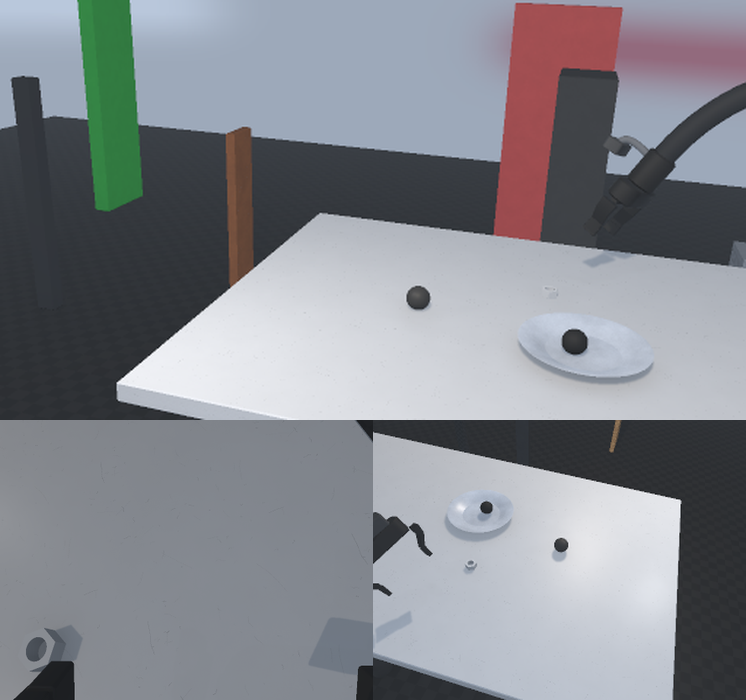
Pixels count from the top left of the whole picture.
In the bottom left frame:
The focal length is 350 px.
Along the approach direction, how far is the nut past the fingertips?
117mm

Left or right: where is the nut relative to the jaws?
left

